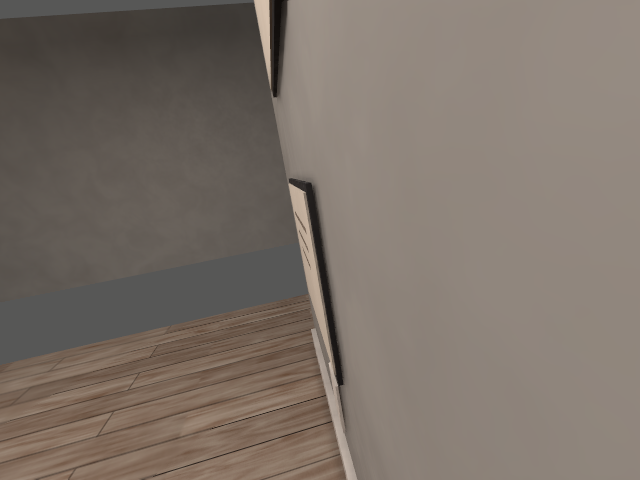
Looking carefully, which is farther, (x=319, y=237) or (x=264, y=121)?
(x=264, y=121)

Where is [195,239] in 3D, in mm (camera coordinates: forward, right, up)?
(3680, -1873, 8)

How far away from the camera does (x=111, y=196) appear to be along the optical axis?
3334 mm

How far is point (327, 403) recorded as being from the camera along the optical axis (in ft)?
4.008

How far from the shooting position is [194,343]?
1853 mm

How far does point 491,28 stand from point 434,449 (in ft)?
0.788

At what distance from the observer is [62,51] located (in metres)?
2.863

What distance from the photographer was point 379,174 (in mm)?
175

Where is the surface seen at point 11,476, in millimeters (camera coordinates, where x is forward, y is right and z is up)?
(1117, -1408, -1080)

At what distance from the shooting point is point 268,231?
3.852 metres

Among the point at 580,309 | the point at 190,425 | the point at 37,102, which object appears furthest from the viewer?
the point at 37,102

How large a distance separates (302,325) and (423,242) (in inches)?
72.95

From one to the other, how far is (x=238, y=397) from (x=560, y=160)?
162.7 centimetres

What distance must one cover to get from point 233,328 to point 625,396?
7.081 feet

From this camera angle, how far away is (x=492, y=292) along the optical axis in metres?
0.095

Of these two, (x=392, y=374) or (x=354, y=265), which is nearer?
(x=392, y=374)

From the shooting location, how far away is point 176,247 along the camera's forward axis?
12.006ft

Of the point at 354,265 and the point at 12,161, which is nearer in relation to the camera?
the point at 354,265

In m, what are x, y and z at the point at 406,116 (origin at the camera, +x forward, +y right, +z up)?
(0.129, 0.045, 0.065)

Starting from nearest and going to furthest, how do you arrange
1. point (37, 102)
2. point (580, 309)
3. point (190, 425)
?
1. point (580, 309)
2. point (190, 425)
3. point (37, 102)

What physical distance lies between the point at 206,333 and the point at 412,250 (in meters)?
2.174

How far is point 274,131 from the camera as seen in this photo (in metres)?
3.498

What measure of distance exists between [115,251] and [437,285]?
4.532m
